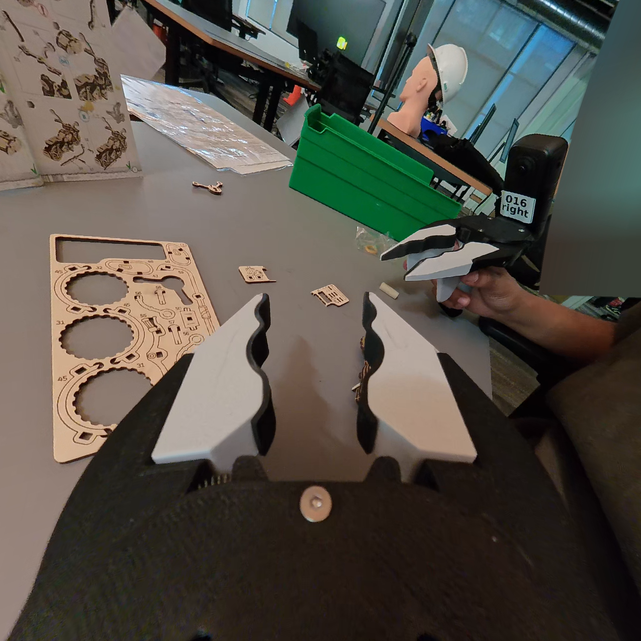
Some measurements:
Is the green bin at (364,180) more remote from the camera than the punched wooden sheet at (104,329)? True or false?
true
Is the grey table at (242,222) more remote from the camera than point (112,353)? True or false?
true
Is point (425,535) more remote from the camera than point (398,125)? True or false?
false
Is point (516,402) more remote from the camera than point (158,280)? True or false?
true
